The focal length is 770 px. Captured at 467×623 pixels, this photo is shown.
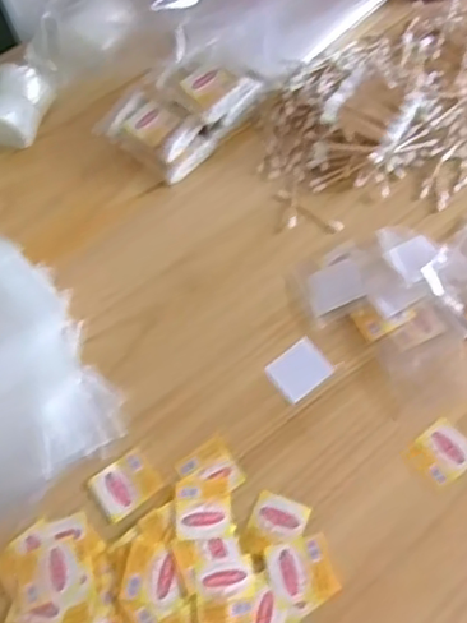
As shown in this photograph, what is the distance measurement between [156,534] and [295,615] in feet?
0.359

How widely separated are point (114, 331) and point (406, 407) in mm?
244

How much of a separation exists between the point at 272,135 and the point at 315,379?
251 mm

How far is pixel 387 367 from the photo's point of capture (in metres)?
0.590

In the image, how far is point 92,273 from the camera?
0.676m

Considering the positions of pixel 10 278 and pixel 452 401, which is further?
pixel 10 278

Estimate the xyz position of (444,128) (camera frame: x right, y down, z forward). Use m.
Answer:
(0.193, -0.167, 0.684)

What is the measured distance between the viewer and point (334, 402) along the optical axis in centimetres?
58.7

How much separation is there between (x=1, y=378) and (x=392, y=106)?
1.309 ft

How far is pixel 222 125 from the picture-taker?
0.705 metres

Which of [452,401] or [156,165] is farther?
[156,165]

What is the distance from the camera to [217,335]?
2.091 feet

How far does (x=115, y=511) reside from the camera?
22.69 inches

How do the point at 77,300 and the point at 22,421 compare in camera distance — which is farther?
the point at 77,300

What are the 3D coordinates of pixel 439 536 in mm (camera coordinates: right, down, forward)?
(142, 153, 538)

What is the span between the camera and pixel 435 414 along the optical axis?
568 mm

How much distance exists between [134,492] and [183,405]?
2.86 inches

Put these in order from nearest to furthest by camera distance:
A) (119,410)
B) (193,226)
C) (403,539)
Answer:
(403,539) → (119,410) → (193,226)

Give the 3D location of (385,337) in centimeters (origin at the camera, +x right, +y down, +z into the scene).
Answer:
(11.9, 2.0, 60.0)

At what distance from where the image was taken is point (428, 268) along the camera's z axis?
23.75 inches

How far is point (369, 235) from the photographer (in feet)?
2.123

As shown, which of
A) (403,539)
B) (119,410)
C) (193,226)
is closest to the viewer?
(403,539)

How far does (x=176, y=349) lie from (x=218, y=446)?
91mm
